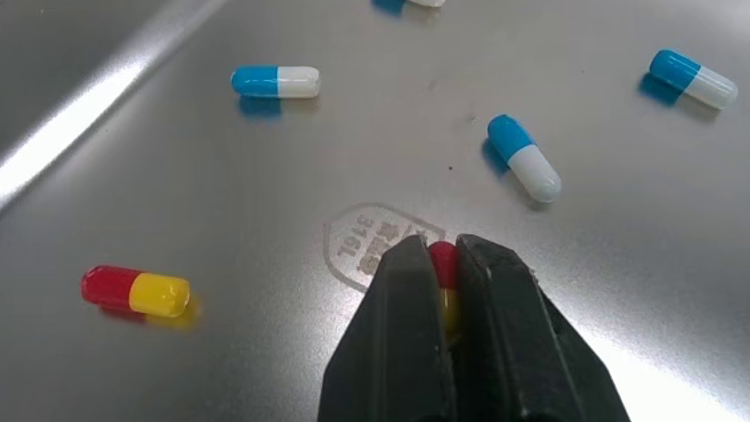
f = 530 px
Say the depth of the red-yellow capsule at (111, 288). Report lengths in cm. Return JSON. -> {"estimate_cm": 9.3}
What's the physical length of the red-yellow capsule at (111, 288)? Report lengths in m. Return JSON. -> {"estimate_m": 0.019}
